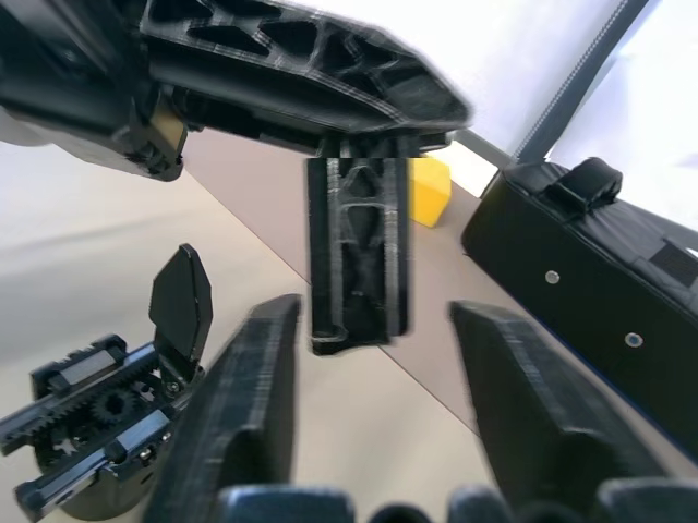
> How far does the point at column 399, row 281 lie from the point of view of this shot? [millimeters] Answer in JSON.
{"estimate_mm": 101}
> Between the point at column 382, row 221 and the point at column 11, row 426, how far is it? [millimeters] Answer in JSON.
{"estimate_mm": 152}
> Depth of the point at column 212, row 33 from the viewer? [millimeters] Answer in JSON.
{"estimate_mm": 84}
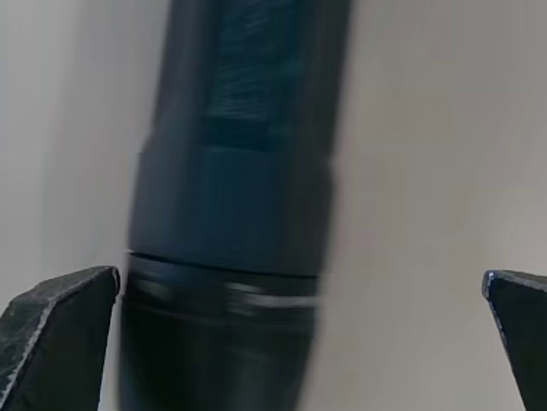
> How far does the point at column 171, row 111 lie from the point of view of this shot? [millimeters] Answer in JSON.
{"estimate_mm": 92}
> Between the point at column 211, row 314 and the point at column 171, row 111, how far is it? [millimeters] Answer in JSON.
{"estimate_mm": 33}
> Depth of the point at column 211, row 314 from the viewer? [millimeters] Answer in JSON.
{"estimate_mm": 88}
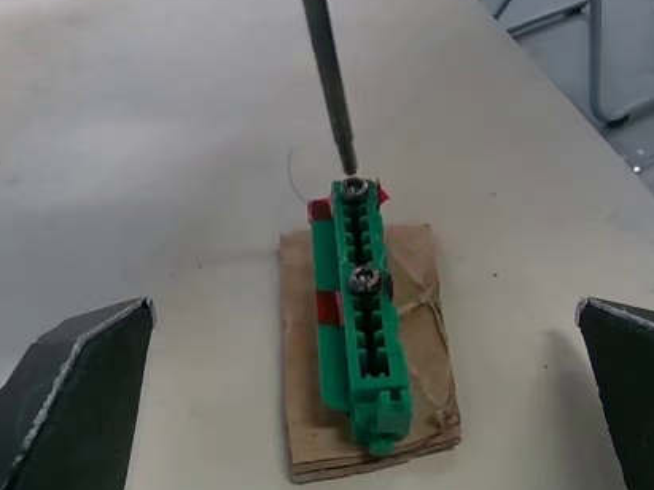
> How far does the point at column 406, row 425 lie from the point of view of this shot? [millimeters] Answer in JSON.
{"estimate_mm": 90}
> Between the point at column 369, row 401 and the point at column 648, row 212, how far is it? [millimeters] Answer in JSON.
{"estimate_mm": 76}
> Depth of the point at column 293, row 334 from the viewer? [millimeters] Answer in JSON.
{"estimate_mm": 109}
